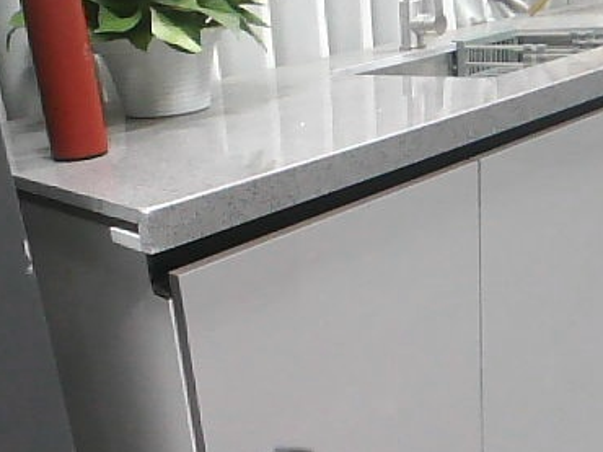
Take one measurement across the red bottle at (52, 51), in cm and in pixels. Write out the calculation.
Real size ≈ 6.7 cm
Opposite edges: (32, 56), (90, 44)
Apparent size = √((90 − 32)² + (56 − 44)²) = 59 px
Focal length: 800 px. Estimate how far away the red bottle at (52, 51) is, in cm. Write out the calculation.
Distance = focal length × real size / apparent size = 800 × 6.7 / 59 = 90.8 cm
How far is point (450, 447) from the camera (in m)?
1.115
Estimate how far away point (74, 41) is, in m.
0.927
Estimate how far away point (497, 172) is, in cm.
104.2
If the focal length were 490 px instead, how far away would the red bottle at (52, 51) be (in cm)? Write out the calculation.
Distance = focal length × real size / apparent size = 490 × 6.7 / 59 = 55.6 cm
